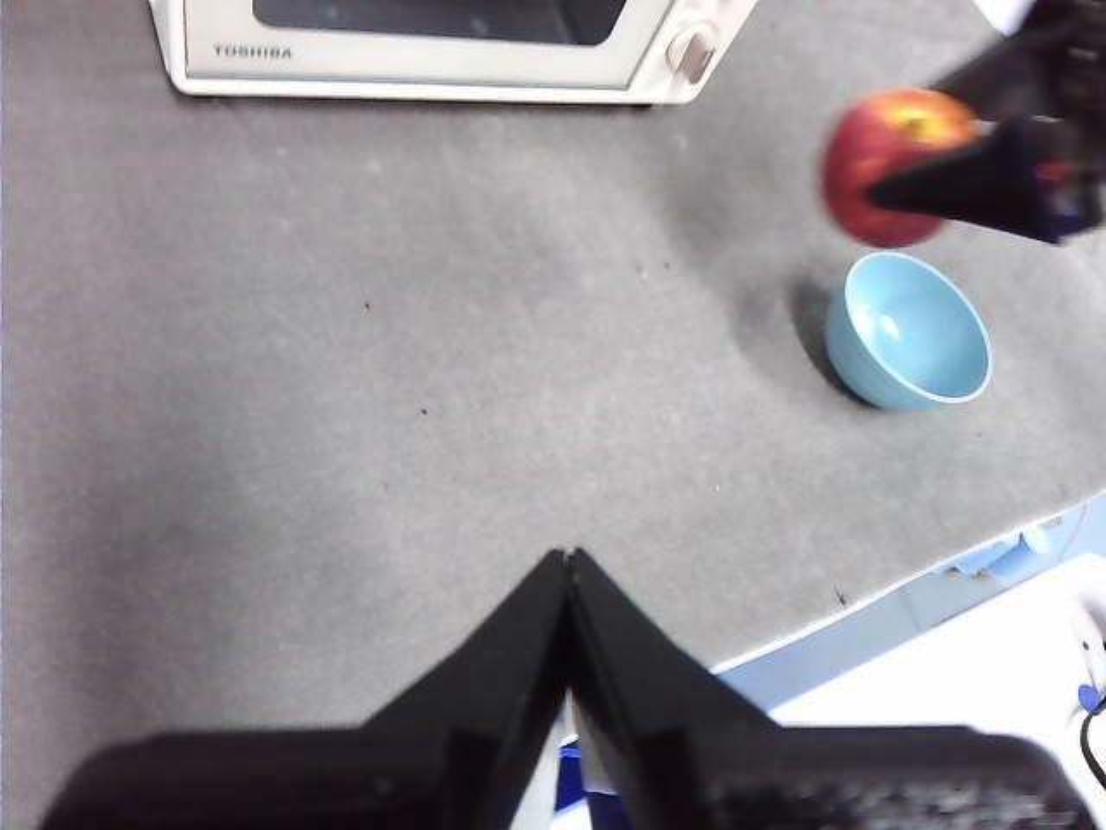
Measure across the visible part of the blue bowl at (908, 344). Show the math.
Physical span ≈ 11.6 cm
Edges: (825, 331), (985, 331)
Span in pixels = 985 - 825 = 160 px
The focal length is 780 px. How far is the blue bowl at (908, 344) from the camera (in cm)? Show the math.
Distance = focal length × physical span / span in pixels = 780 × 11.6 / 160 = 56.5 cm
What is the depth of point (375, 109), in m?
0.51
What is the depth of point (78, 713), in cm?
31.6
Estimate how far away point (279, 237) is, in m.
0.45
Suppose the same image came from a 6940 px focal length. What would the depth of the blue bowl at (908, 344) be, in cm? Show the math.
Distance = focal length × physical span / span in pixels = 6940 × 11.6 / 160 = 503.1 cm
